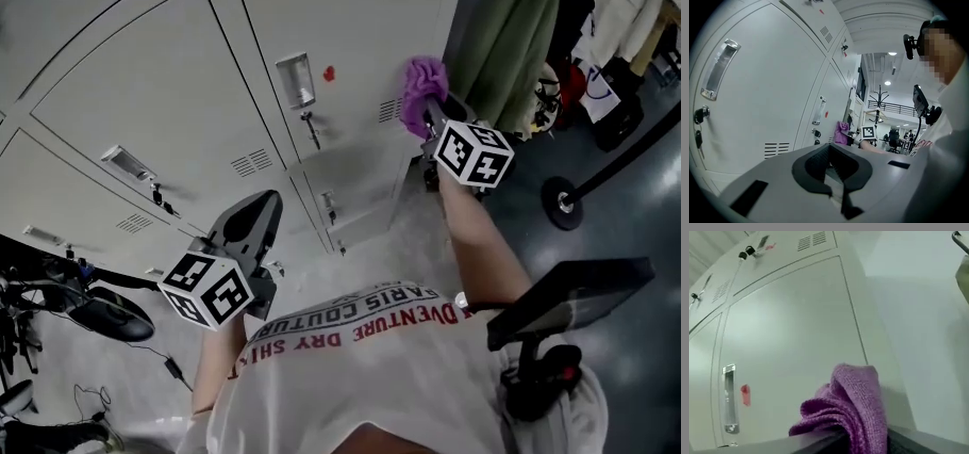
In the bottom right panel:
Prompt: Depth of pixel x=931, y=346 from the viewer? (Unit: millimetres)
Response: 491 millimetres

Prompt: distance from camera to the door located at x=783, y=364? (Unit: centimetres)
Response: 18.2 centimetres

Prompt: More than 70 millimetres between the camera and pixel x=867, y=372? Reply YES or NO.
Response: YES

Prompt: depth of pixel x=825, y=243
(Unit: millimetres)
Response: 265 millimetres

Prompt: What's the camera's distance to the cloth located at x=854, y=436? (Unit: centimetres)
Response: 7.7 centimetres

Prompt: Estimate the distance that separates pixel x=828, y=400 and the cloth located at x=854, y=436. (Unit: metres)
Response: 0.033 metres

